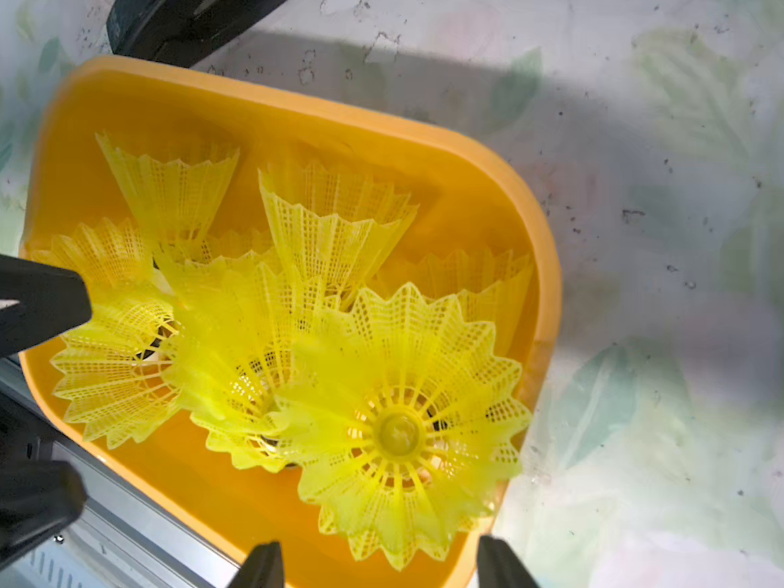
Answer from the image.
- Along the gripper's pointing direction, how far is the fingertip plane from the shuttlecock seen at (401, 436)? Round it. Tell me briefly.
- Looks like 0.04 meters.
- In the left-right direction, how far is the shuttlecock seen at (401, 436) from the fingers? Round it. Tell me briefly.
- About 0.01 meters right.
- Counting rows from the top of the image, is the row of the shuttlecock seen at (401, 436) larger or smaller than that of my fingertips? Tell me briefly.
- The row number is smaller for the shuttlecock seen at (401, 436).
